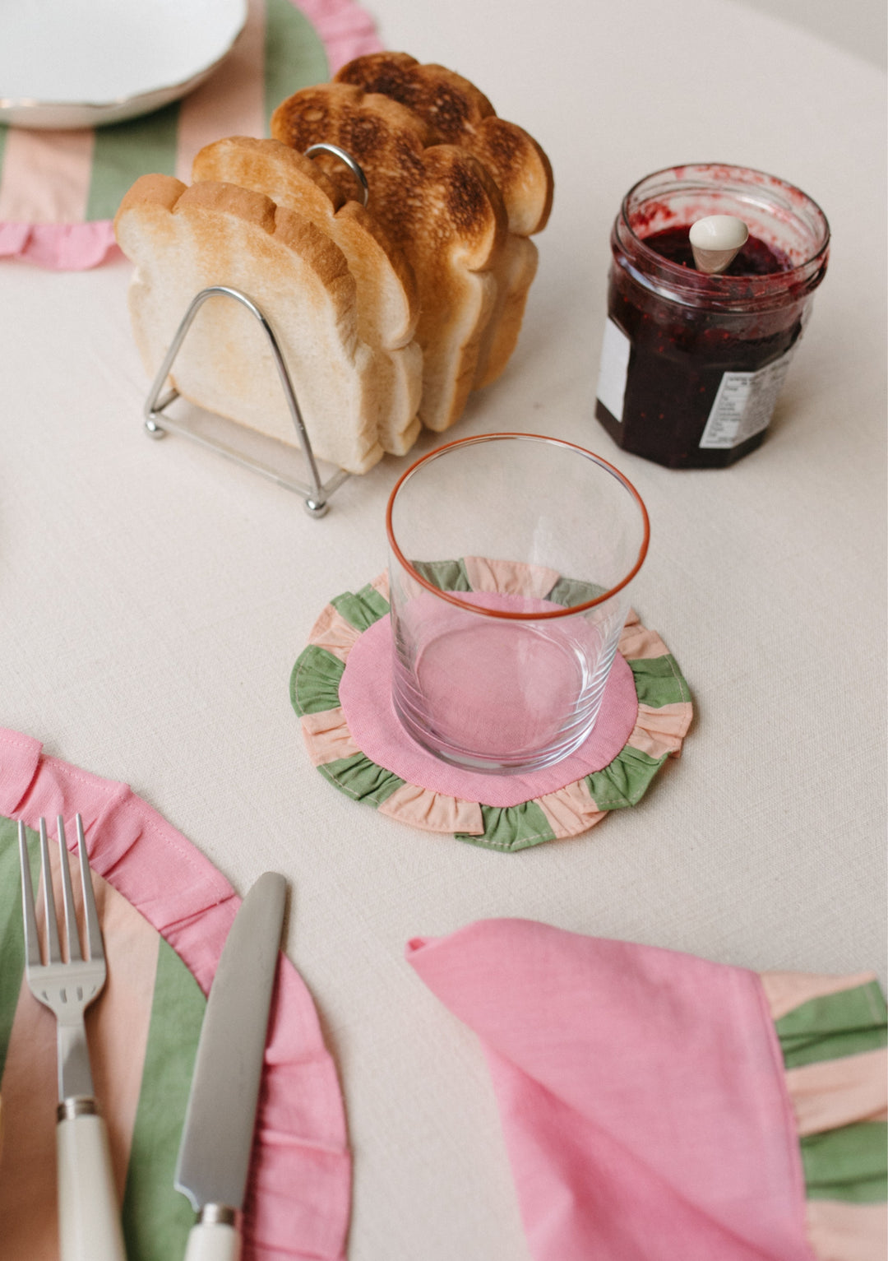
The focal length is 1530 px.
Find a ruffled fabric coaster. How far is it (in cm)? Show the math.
Location: (464, 795)
Endpoints: (290, 696), (679, 749)
Size in pixels = sqrt((679 - 290)^2 + (749 - 696)^2) = 393 px
True size ≈ 11.4 cm
Distance from the camera = focal length * true size / size in pixels = 1530 * 11.4 / 393 = 44.4 cm
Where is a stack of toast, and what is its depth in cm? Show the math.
Location: (345, 257)
Endpoints: (145, 363), (542, 155)
Size in pixels = sqrt((542 - 145)^2 + (363 - 155)^2) = 448 px
True size ≈ 14.9 cm
Distance from the camera = focal length * true size / size in pixels = 1530 * 14.9 / 448 = 50.9 cm
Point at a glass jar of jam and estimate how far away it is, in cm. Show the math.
Location: (699, 318)
Endpoints: (664, 461), (745, 169)
Size in pixels = sqrt((745 - 664)^2 + (461 - 169)^2) = 303 px
True size ≈ 10.0 cm
Distance from the camera = focal length * true size / size in pixels = 1530 * 10.0 / 303 = 50.5 cm
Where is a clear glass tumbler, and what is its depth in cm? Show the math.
Location: (508, 595)
Endpoints: (483, 769), (533, 434)
Size in pixels = sqrt((533 - 483)^2 + (769 - 434)^2) = 339 px
True size ≈ 10.0 cm
Distance from the camera = focal length * true size / size in pixels = 1530 * 10.0 / 339 = 45.1 cm
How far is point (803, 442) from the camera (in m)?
0.547
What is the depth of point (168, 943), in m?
0.399
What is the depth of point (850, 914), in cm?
42.1
